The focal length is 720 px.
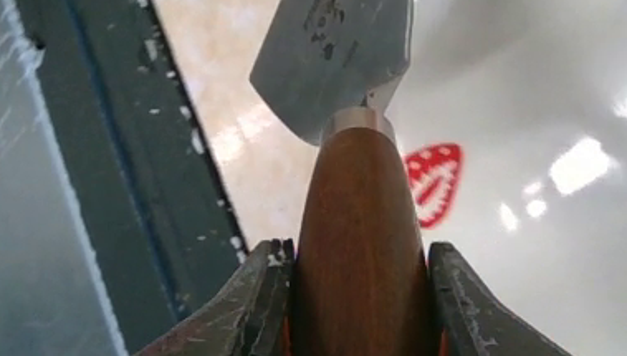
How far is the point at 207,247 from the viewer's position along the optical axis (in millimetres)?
385

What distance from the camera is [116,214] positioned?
43.0 cm

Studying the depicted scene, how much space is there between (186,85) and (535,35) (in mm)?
203

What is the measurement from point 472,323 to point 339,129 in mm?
72

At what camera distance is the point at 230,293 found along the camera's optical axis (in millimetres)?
116

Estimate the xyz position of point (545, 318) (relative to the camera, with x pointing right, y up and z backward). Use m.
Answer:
(0.085, -0.051, -0.256)

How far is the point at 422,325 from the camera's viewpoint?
0.12 metres

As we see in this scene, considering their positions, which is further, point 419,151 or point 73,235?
point 73,235

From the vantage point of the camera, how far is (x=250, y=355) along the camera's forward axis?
96 mm

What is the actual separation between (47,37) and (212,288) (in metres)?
0.21

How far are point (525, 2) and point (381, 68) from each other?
0.08m

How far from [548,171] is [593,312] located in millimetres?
52

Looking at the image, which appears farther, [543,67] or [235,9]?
[235,9]

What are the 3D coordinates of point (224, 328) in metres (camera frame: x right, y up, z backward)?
(-0.012, -0.020, -0.099)

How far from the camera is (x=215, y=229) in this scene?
38.0cm

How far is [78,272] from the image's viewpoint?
46.1cm

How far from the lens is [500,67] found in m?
0.26

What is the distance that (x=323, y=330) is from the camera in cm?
12.1

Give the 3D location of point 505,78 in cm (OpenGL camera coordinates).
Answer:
(7.2, 3.7, -26.1)

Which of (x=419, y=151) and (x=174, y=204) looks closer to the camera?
(x=419, y=151)

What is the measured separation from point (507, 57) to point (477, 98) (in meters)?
0.02

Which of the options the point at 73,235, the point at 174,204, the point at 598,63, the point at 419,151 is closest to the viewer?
the point at 598,63

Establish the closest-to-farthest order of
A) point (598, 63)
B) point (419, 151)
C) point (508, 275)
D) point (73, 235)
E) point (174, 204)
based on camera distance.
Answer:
point (598, 63), point (508, 275), point (419, 151), point (174, 204), point (73, 235)
